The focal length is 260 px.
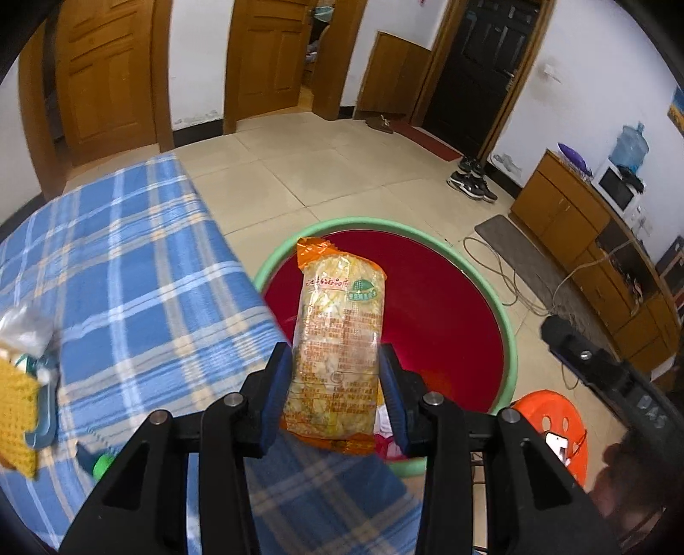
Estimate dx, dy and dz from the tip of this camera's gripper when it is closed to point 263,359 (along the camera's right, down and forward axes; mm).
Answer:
(-45, 12, 20)

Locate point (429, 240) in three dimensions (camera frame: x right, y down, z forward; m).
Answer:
(0.098, -0.045, 0.273)

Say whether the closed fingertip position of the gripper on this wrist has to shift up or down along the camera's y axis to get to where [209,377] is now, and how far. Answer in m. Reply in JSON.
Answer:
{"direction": "down", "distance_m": 0.022}

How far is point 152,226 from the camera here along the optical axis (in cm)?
19.4

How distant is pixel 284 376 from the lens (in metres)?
0.096

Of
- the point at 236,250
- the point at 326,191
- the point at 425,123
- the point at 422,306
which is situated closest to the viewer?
the point at 422,306

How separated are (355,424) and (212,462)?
0.241 feet

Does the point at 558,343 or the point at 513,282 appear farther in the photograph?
the point at 513,282

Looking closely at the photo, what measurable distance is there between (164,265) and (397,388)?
188 millimetres

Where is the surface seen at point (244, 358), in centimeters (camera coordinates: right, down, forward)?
(-5.7, 4.6, 14.9)

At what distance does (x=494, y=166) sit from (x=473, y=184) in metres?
0.676

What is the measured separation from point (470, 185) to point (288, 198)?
1.207 meters

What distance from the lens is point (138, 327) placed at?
14.0cm

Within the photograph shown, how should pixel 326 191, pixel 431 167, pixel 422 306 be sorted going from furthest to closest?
1. pixel 431 167
2. pixel 326 191
3. pixel 422 306

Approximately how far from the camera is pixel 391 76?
1782mm

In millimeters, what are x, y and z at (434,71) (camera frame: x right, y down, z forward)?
(941, -2078, 1829)

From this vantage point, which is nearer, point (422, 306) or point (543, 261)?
point (422, 306)

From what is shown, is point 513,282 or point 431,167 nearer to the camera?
point 513,282

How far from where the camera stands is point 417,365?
0.375 meters

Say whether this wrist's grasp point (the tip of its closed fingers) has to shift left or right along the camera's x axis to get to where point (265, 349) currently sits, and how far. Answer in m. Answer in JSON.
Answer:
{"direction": "left", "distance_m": 0.045}

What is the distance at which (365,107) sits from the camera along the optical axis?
1982 millimetres

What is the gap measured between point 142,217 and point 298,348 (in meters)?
0.214

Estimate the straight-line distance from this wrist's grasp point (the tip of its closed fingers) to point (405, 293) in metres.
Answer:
0.218

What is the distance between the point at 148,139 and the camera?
4.071 ft

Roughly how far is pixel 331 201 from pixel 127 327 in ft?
3.701

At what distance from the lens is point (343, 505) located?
106 mm

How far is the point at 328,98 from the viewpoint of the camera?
181.3 cm
